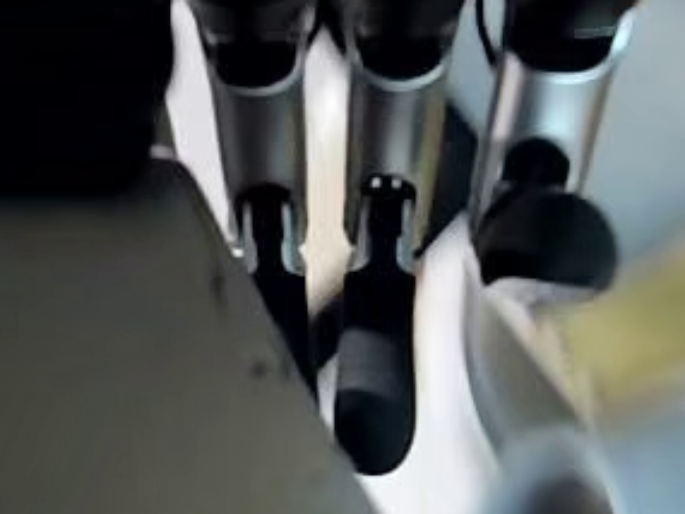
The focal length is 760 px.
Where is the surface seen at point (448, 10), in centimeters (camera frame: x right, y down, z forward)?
(1.3, -3.2, 11.1)

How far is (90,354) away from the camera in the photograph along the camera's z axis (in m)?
0.074

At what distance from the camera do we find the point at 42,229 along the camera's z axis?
69 millimetres

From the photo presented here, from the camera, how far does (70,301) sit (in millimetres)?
74

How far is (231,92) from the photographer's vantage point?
11.9cm

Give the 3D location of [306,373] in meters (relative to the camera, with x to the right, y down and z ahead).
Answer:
(-0.005, 0.018, 0.113)

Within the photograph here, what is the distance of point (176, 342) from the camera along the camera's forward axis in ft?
0.269

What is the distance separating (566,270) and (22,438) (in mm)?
79

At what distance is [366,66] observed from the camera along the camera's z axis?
12.3 cm

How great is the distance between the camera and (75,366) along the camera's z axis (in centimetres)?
7.3

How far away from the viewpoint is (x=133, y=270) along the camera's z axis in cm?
7.8

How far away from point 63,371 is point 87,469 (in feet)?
0.034

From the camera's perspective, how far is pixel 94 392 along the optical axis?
0.073 m

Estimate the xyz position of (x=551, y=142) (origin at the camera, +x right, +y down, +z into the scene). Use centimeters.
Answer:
(3.1, -1.6, 12.4)
